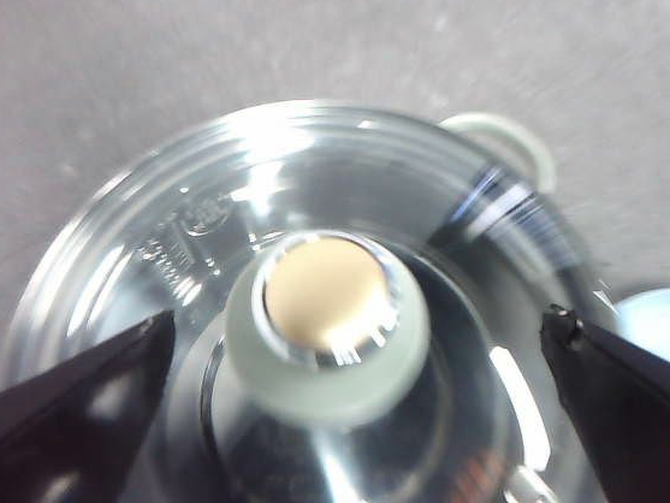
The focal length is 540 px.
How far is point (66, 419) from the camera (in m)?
0.090
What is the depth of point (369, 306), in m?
0.172
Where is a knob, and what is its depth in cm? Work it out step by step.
Pixel: (326, 320)
Opposite edges: (290, 250), (365, 342)
Span in pixels = √((365 − 290)² + (342 − 250)²) = 119 px
Real span ≈ 3.8 cm
Depth = focal length × real span / span in pixels = 540 × 3.8 / 119 = 17.2 cm
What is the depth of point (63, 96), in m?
0.445
